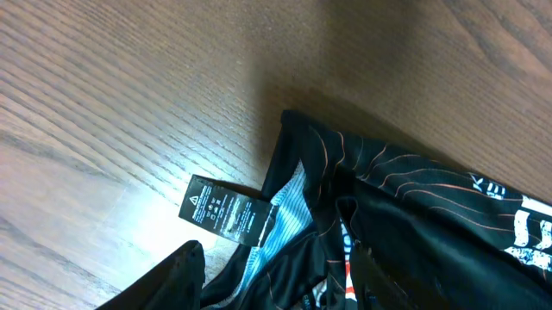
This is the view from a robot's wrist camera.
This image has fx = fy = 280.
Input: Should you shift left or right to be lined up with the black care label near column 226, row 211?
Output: Left.
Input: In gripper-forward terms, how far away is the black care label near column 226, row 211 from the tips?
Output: About 73 millimetres.
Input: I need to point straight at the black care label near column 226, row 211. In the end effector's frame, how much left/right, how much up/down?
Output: Left 32 millimetres and down 38 millimetres.
